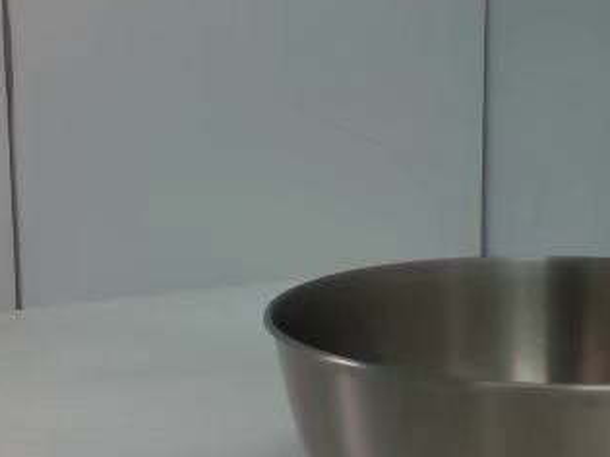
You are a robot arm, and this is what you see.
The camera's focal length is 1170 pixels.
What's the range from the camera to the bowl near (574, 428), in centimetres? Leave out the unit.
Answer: 34.1
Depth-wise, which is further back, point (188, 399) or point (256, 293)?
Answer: point (256, 293)
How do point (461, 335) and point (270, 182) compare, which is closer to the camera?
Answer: point (461, 335)
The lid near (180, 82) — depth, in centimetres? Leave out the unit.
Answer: No lid in this image.
